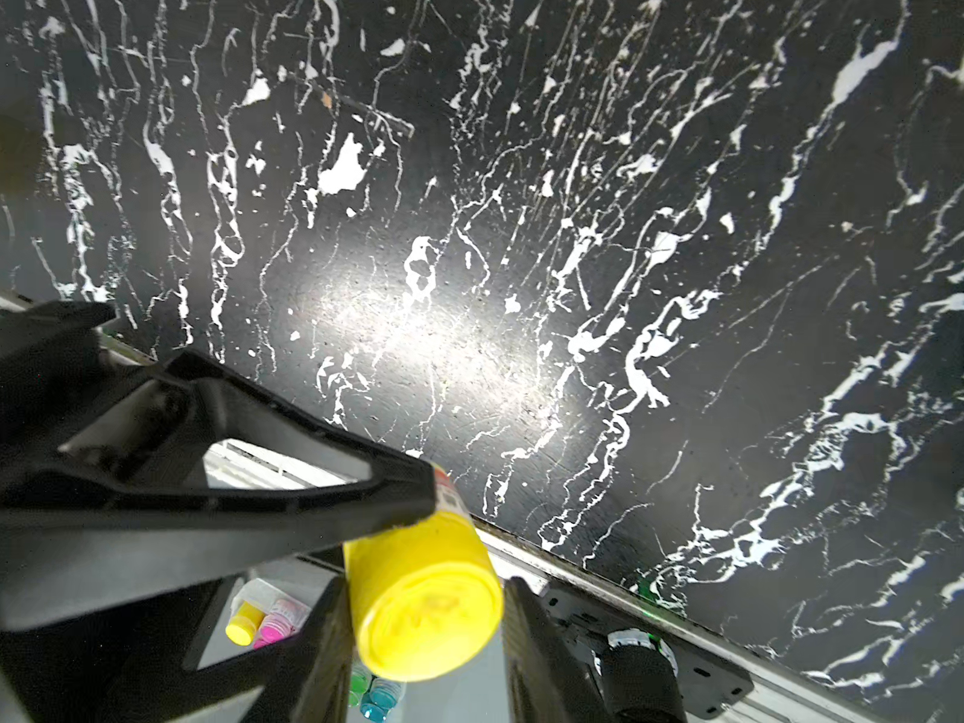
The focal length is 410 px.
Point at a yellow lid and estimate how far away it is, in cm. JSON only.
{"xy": [246, 621], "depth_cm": 45.5}
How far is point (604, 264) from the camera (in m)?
0.27
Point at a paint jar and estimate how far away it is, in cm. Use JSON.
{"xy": [419, 573], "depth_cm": 8.0}
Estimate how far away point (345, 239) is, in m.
0.30
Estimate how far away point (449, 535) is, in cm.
8.7
